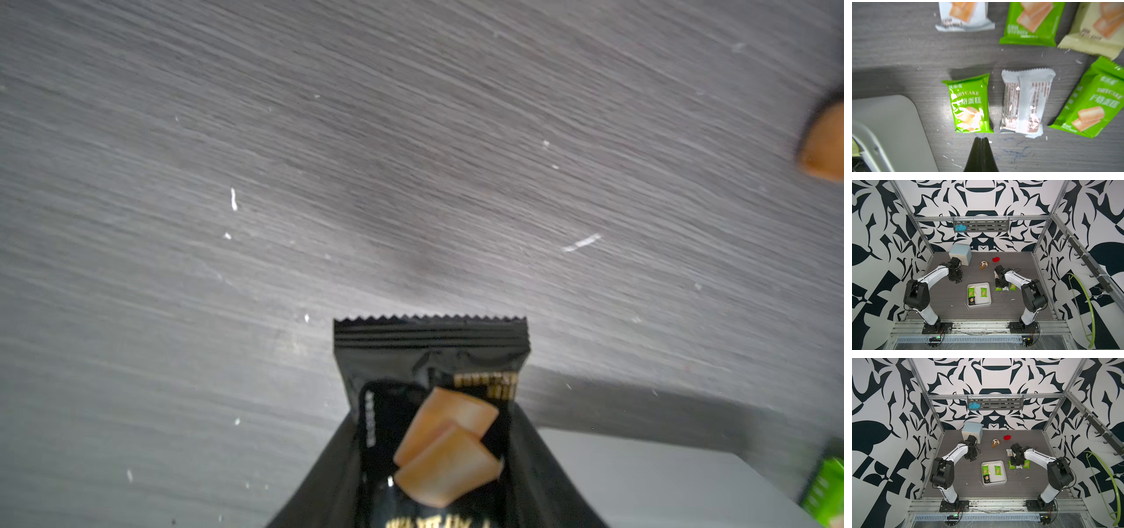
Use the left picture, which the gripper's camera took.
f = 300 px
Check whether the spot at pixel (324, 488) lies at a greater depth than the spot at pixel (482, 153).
No.
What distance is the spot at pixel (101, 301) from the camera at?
15.0 centimetres.
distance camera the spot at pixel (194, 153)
14.1 centimetres.
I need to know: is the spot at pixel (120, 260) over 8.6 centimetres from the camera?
Yes.
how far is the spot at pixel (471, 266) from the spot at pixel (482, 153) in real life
5.6 centimetres.
